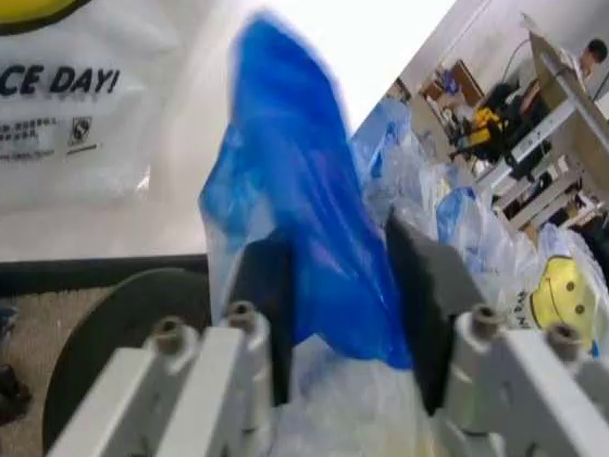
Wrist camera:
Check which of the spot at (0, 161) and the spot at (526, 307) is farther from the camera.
spot at (526, 307)

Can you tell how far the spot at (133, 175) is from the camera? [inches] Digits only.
14.7

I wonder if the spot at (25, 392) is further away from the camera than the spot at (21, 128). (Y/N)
Y.

